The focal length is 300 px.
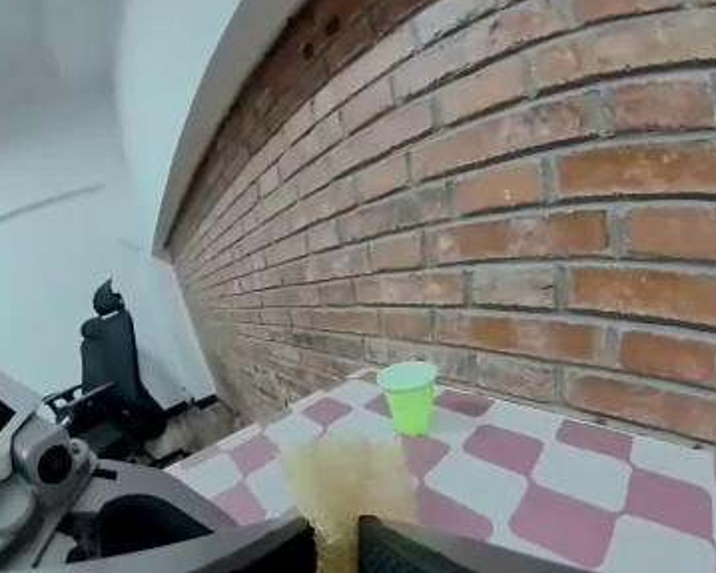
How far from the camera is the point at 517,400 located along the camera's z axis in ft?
1.236

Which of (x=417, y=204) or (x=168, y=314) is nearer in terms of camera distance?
(x=417, y=204)

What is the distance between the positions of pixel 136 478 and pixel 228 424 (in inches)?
87.21

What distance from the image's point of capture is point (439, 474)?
0.271 meters

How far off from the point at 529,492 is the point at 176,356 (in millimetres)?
2807

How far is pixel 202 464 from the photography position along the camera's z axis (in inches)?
14.08

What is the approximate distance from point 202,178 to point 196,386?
2002mm

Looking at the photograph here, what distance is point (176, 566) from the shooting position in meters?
0.043

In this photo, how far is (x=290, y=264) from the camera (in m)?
0.787

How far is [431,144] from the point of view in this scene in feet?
1.363

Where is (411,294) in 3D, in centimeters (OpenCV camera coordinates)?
(8.7, 1.2, 49.4)

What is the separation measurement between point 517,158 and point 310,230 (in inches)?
17.65

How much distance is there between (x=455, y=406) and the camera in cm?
40.1

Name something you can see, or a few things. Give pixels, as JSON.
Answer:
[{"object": "yellow sponge", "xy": [334, 484]}]

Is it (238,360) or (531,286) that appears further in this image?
(238,360)

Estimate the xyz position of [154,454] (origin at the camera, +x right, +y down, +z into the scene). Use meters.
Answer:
(-1.442, 1.101, 1.622)

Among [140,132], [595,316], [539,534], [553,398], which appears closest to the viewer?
[539,534]

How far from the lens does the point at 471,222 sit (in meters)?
0.396
